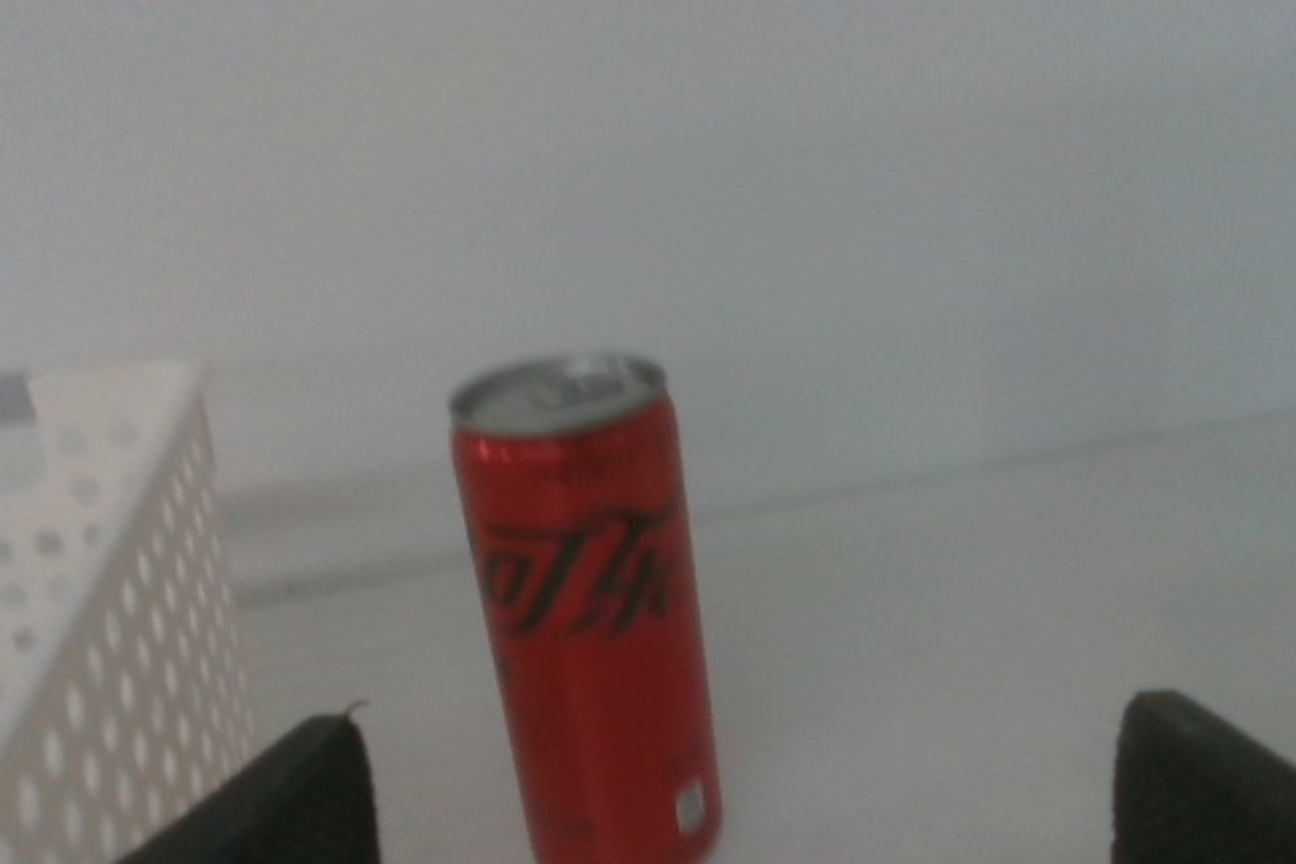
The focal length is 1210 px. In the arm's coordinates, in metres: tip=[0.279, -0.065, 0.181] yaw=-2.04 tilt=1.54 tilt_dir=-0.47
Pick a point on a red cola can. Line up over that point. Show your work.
Red cola can: at (594, 631)
Where the gripper would land: below the image
Gap right in the image ≈ -0.034 m
Gap up in the image ≈ 0.163 m
Image right, in the arm's axes = (cos(yaw), sin(yaw)) = (cos(-2.04), sin(-2.04)) = (-0.452, -0.892)
Image up, in the arm's axes = (-sin(yaw), cos(yaw)) = (0.892, -0.452)
Move = gap right × image right + gap up × image up = -0.034 × (-0.452, -0.892) + 0.163 × (0.892, -0.452) = (0.161, -0.043) m
New position = tip + move = (0.279, -0.065) + (0.161, -0.043) = (0.440, -0.108) m
Distance to move = √(0.161² + (-0.043)²) = 0.167 m
Already lined up (within 0.02 m)? 0.167 ≥ 0.02, so no
